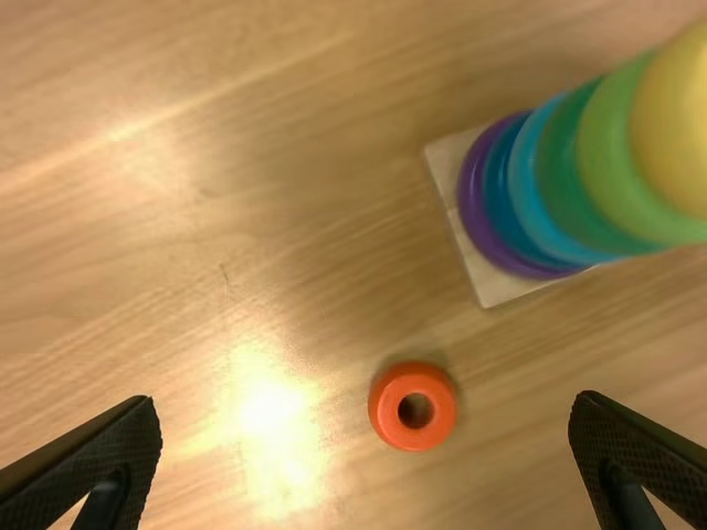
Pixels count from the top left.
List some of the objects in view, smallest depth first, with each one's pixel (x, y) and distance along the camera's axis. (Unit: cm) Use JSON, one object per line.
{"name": "rainbow stacking ring toy", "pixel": [612, 168], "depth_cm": 10.9}
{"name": "orange ring", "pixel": [402, 380], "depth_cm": 20.6}

